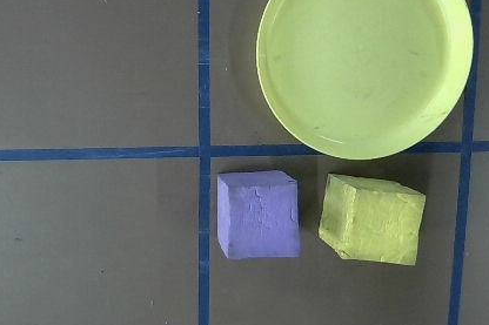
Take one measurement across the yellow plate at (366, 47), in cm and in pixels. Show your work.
Actual size ≈ 18.4 cm
Edge pixels: (256, 48), (473, 48)
Apparent size = 473 - 256 = 217 px
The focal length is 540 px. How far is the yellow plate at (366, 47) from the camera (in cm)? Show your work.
Depth = focal length · actual size / apparent size = 540 · 18.4 / 217 = 45.8 cm
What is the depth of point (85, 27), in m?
0.460
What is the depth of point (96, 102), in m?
0.471
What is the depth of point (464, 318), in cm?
51.7
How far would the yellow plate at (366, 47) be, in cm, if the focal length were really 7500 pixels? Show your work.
Depth = focal length · actual size / apparent size = 7500 · 18.4 / 217 = 635.9 cm
